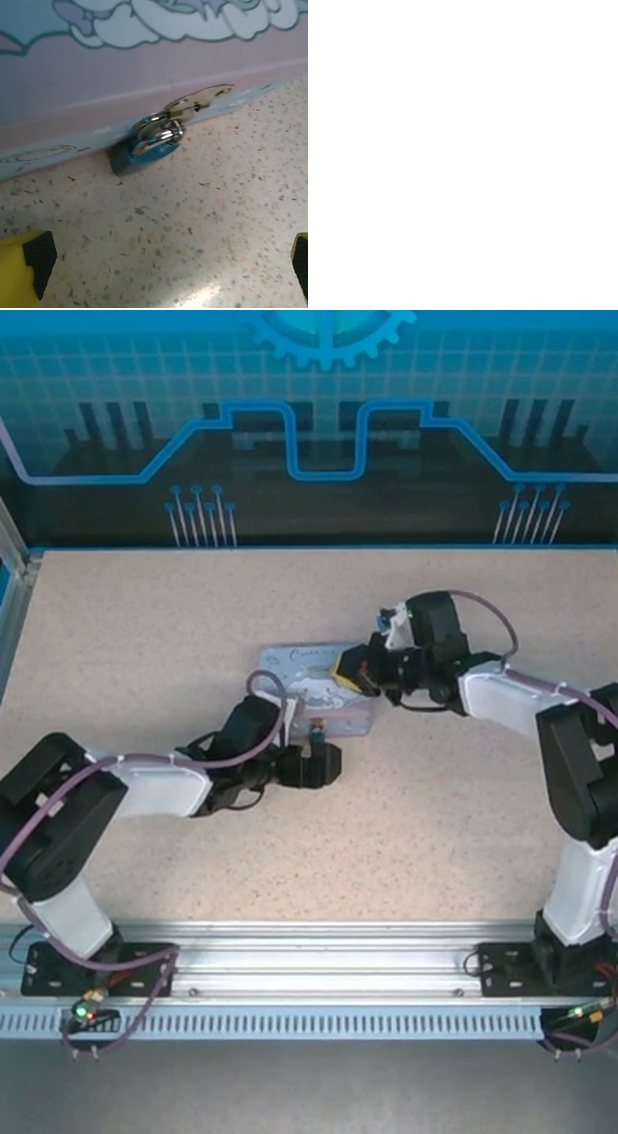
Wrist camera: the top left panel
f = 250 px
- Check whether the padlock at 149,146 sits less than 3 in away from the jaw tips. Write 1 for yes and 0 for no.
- 1
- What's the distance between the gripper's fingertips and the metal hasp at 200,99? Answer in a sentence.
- Distance from the claw tips to the metal hasp at 200,99 is estimated at 55 mm.
